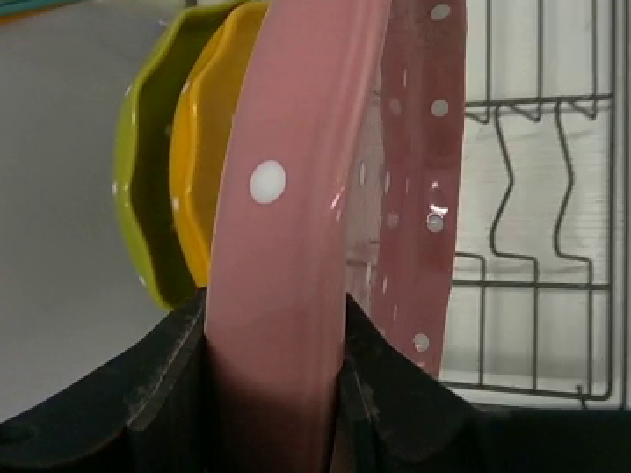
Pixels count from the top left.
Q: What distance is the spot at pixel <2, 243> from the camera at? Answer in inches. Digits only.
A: 14.2
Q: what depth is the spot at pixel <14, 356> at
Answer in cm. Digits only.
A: 36.9
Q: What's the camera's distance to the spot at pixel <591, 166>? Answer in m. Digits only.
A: 0.415
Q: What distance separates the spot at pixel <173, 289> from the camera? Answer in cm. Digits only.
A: 32.2
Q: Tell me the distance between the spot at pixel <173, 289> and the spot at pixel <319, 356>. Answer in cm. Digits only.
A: 23.1
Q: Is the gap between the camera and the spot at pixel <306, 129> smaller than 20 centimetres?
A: yes
